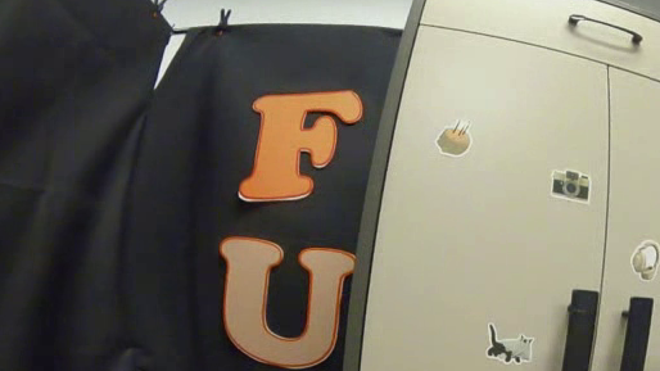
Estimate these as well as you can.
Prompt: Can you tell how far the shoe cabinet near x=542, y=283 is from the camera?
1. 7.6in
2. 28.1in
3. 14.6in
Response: 3. 14.6in

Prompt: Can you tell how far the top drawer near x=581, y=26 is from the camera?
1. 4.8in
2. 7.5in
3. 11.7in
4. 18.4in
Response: 4. 18.4in

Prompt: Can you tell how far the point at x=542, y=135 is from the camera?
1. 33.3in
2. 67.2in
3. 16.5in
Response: 3. 16.5in

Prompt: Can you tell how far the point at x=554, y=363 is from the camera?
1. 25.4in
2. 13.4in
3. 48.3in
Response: 2. 13.4in

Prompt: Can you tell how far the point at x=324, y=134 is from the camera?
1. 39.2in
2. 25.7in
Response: 1. 39.2in

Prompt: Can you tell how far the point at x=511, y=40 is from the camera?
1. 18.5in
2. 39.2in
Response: 1. 18.5in

